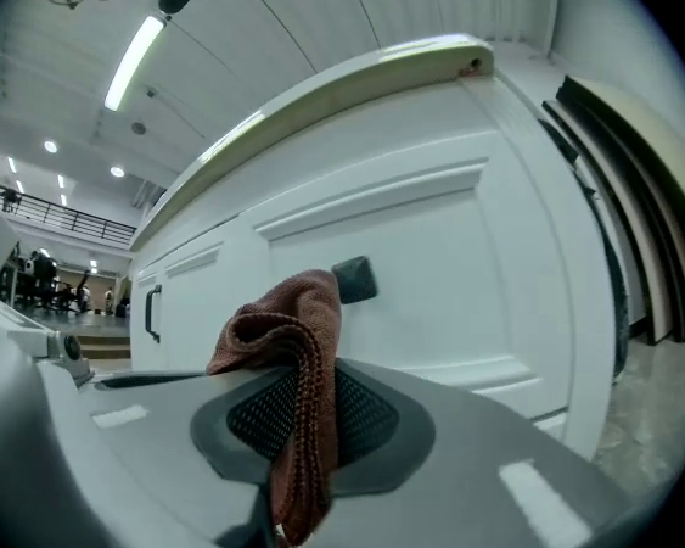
- Could you estimate how far the spot at (285, 133) is from the camera in cm?
- 19.2cm.
- Could you estimate how far the spot at (381, 347) is from the camera in cm?
- 13.1cm.
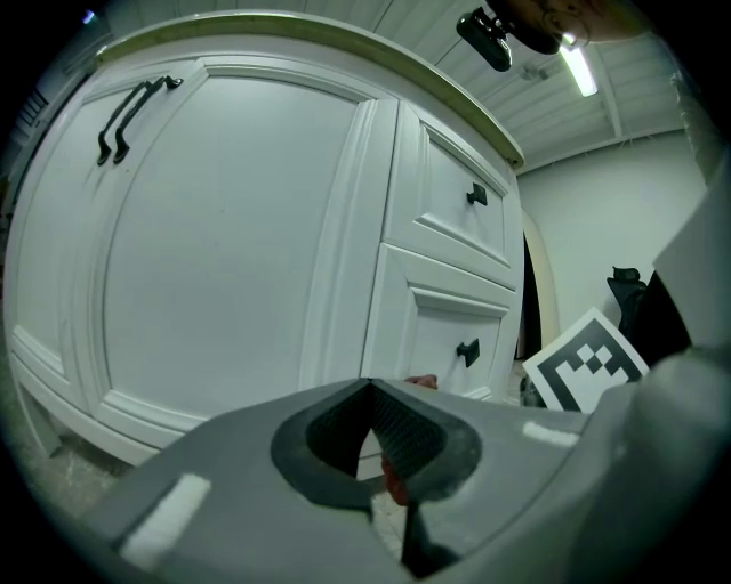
- Could you estimate how far the spot at (235, 293) is from the camera in cm?
- 10.7cm.
- Could you estimate how far the spot at (337, 167) is from the camera in cm?
- 13.5cm.
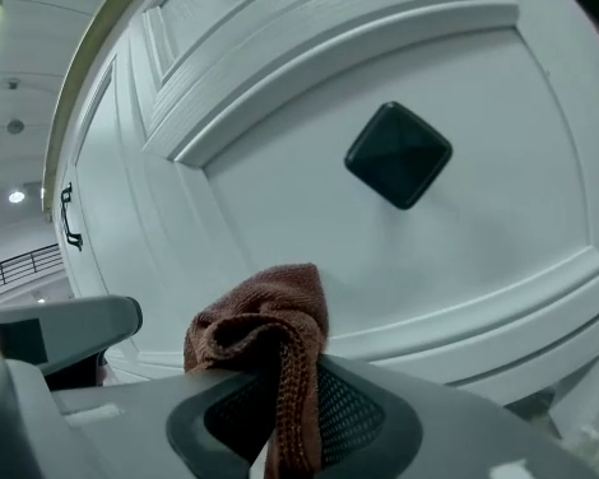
- Could you estimate how far the spot at (142, 362) is from the camera in cm?
- 21.8cm.
- Could you estimate how far the spot at (167, 334) is from the camera in cm?
- 17.1cm.
